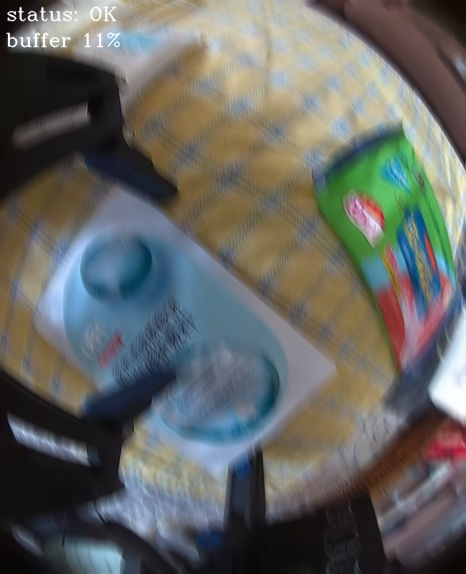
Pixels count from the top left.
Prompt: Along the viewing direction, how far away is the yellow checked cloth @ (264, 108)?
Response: 12.0 cm

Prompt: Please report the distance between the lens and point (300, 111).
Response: 12.4 cm

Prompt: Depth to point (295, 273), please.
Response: 14.1 cm

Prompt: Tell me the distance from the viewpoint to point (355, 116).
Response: 13.1 cm

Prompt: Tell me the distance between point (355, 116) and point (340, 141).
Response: 4.5 cm

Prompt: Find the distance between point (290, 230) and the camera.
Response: 13.4 cm

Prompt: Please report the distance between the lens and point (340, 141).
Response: 13.2 cm

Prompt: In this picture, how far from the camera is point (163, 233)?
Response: 12.2 cm

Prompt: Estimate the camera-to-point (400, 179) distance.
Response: 13.2 cm

